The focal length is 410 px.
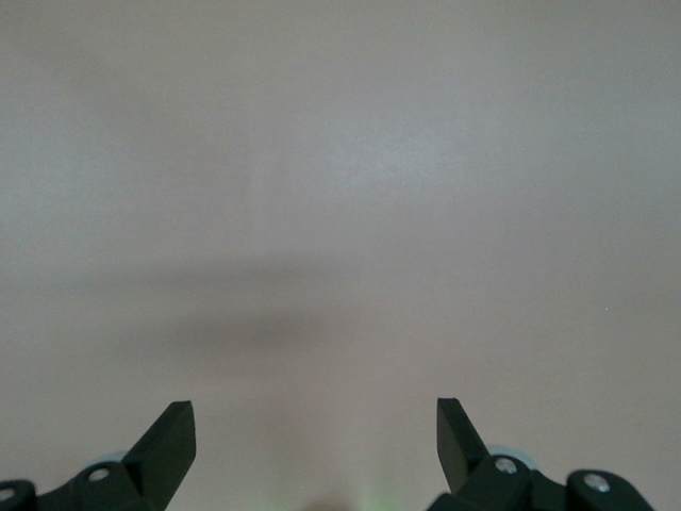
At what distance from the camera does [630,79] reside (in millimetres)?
615

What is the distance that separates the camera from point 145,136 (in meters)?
0.621

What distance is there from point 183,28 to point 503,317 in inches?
26.12

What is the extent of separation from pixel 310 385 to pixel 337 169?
1.164 feet

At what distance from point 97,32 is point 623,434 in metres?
1.061

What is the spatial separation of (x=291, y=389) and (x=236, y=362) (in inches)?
3.94

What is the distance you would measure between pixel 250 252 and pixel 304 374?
8.61 inches

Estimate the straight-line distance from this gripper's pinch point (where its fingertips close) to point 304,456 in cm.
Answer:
61.0

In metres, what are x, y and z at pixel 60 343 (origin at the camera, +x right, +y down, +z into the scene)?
(-0.463, 0.141, 0.667)

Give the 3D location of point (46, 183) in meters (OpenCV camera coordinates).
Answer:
(-0.458, -0.114, 0.629)

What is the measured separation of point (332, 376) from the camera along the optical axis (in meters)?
0.682

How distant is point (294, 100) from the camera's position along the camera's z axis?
617 mm

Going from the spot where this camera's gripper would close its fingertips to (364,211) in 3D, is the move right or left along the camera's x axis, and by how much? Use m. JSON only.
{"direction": "right", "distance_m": 0.044}

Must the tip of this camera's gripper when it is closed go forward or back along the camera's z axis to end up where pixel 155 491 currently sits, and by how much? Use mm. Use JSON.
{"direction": "back", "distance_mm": 43}

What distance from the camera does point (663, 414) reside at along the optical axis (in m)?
0.696

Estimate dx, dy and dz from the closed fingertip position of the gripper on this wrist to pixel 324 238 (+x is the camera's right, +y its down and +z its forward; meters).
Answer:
(-0.019, -0.088, 0.485)

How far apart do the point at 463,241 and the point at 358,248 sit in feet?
0.547

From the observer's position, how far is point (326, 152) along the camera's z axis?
2.063ft

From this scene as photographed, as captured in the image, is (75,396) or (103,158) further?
(75,396)

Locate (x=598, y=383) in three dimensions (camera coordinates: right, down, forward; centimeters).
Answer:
(43.0, 21.3, 68.7)

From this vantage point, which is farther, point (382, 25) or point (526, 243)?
point (526, 243)

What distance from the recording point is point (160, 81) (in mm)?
610

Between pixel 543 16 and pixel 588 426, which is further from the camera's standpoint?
pixel 588 426

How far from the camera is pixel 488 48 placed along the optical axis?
60.7cm

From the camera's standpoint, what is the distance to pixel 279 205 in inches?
25.21
